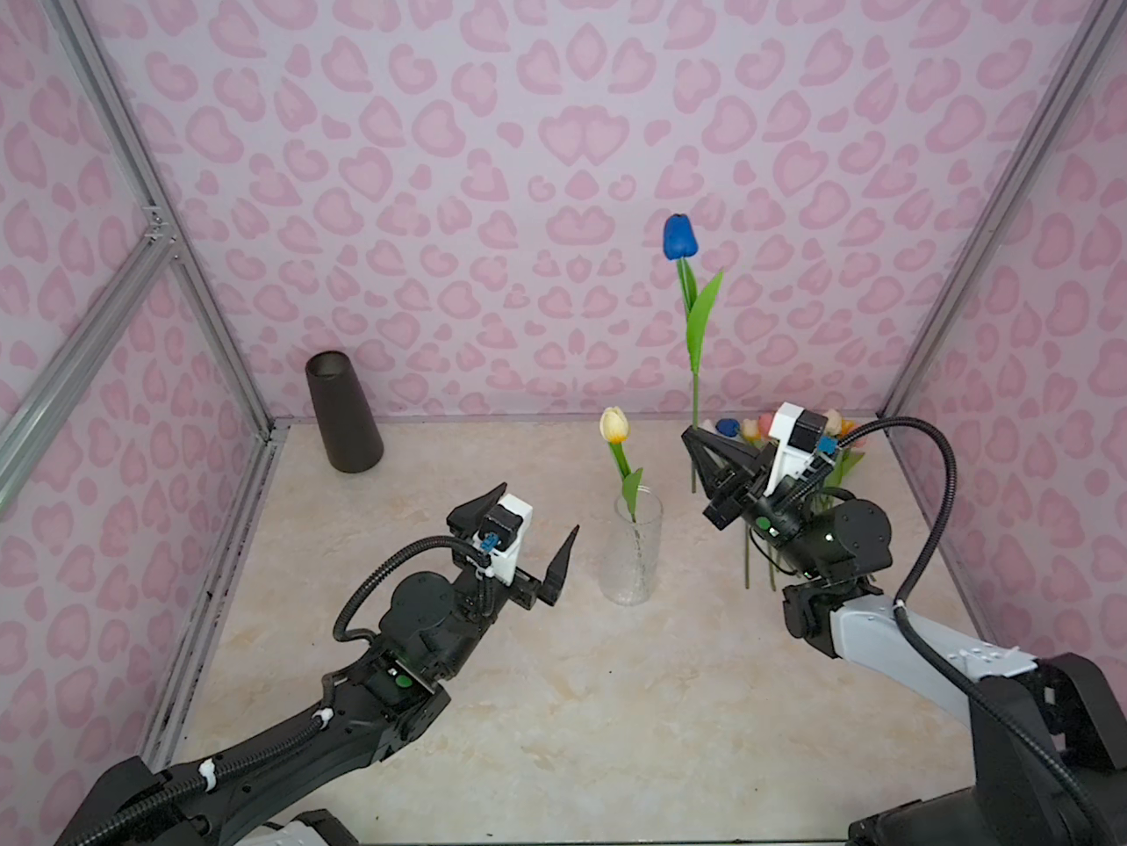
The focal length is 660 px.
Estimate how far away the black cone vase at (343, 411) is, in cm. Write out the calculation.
Real span ≈ 22.5 cm
Opposite edges: (325, 349), (361, 473)
Span in pixels = √((361 - 325)² + (473 - 349)²) = 129 px
Distance from the camera = focal length · real span / span in pixels = 660 · 22.5 / 129 = 115.1 cm
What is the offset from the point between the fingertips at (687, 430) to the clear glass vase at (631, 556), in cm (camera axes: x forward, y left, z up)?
16.6, 4.0, -16.0
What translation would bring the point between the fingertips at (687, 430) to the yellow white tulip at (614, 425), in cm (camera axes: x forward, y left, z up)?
6.7, 7.4, 1.1
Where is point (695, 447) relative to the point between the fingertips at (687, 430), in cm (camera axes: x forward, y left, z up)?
-0.2, -0.8, -1.9
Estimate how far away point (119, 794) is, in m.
0.431
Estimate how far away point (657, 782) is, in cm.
83.0
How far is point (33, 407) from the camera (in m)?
0.695
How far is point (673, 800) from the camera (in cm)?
81.7
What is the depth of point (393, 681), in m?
0.611
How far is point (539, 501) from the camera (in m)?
1.110
